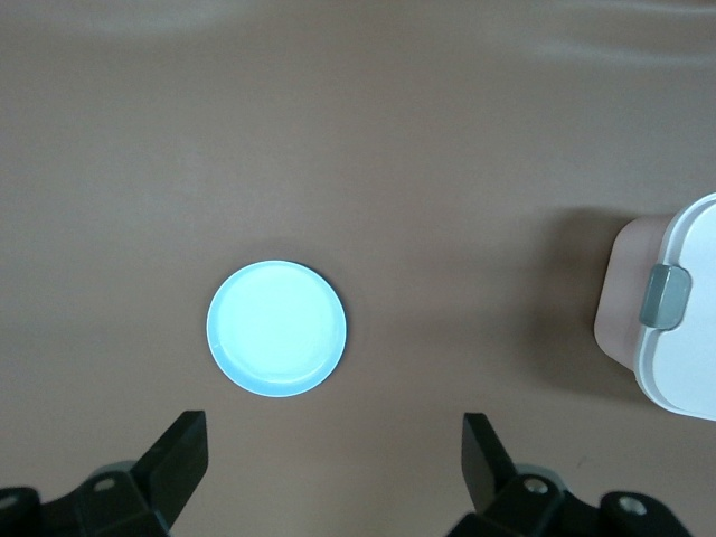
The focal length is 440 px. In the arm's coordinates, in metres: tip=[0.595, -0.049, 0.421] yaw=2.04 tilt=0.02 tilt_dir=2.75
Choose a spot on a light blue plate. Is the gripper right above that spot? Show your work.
Light blue plate: pixel (276, 316)
Going straight down, the gripper lands at: (349, 296)
Gap right in the image ≈ -0.099 m
Gap up in the image ≈ -0.026 m
Image right, in the arm's axes = (cos(yaw), sin(yaw)) = (cos(2.04), sin(2.04)) = (-0.452, 0.892)
Image up, in the arm's axes = (-sin(yaw), cos(yaw)) = (-0.892, -0.452)
Move = gap right * image right + gap up * image up = -0.099 * (-0.452, 0.892) + (-0.026) * (-0.892, -0.452) = (0.068, -0.077) m
New position = tip + move = (0.595, -0.049) + (0.068, -0.077) = (0.663, -0.126) m
Distance to move = sqrt(0.068^2 + (-0.077)^2) = 0.103 m
Lined up (within 0.02 m)? 0.103 >= 0.02, so no
